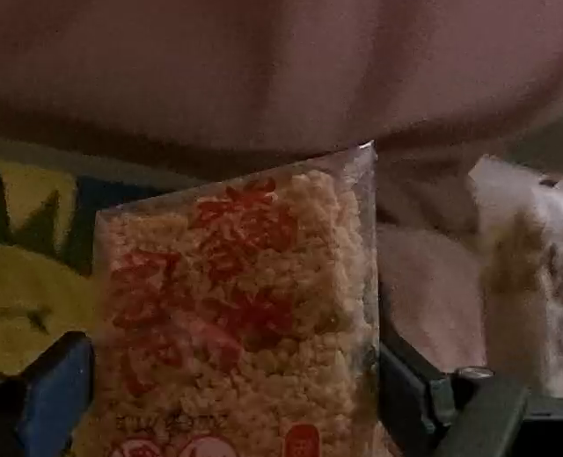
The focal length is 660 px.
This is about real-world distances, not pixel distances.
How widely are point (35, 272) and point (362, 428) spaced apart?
0.268m

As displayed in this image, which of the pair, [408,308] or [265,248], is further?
[408,308]

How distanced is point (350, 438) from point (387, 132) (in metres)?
0.375

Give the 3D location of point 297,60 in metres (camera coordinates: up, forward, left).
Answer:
(0.110, 0.420, -0.011)

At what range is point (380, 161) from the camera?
19.34 inches

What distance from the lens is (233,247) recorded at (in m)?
0.148

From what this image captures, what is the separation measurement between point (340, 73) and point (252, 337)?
32.8 centimetres

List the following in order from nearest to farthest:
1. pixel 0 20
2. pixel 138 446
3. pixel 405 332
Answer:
1. pixel 138 446
2. pixel 405 332
3. pixel 0 20

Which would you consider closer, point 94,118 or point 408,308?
point 408,308

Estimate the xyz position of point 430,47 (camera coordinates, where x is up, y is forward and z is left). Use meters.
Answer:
(0.123, 0.430, -0.104)

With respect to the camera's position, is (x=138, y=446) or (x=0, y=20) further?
(x=0, y=20)

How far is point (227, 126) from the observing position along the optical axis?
45.0 cm

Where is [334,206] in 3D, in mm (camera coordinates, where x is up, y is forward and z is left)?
(5, 146, -12)

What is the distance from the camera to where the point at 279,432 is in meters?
0.125

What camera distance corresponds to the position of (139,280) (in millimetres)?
152

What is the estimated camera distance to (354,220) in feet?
0.475

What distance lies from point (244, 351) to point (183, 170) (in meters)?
0.340

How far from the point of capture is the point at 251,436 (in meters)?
0.127

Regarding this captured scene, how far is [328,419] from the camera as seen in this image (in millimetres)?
124

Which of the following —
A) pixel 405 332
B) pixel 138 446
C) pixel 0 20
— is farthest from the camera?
pixel 0 20

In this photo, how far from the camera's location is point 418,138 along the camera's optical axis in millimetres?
483

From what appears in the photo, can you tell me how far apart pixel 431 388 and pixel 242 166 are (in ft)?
1.202

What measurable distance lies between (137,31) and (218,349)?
0.349m
